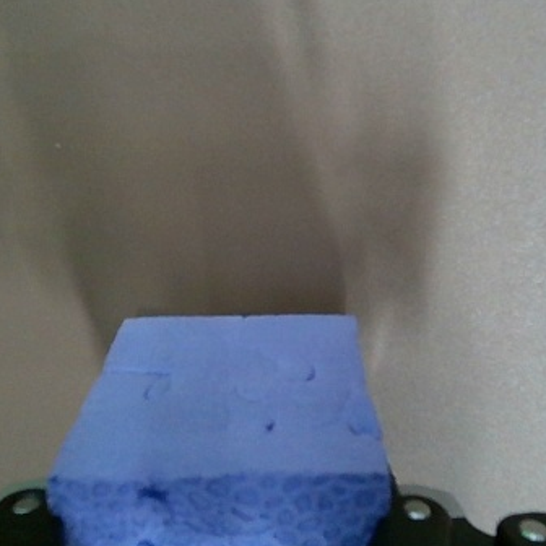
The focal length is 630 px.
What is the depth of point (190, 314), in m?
0.176
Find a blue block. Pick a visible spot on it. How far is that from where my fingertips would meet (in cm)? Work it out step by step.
Where the fingertips would meet: at (238, 469), depth ≈ 16.4 cm
Blue block: at (220, 483), depth ≈ 10.4 cm
Ahead = object depth - fingertip depth = 10.4 - 16.4 = -6.0 cm
Right of the fingertips ≈ 0.1 cm
Down from the fingertips ≈ -2.0 cm
Total distance = √(ahead² + right² + down²) = √((-6.0)² + 0.1² + (-2.0)²) = 6.3 cm
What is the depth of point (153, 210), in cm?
16.7
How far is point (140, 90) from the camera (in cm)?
15.6
